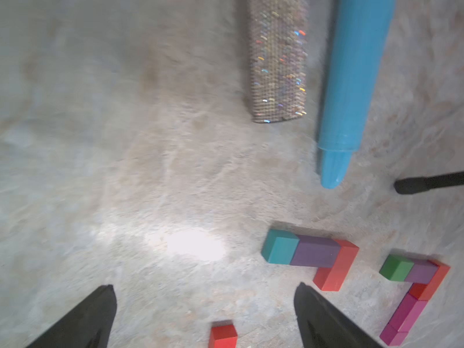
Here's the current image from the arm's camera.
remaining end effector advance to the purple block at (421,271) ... 12.7 centimeters.
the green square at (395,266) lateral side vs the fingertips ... Right.
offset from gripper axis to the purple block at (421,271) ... Right 30.2 centimeters, then down 14.0 centimeters.
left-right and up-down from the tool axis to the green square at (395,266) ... Right 25.1 centimeters, then down 12.2 centimeters.
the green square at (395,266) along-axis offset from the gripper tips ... 11.9 centimeters.
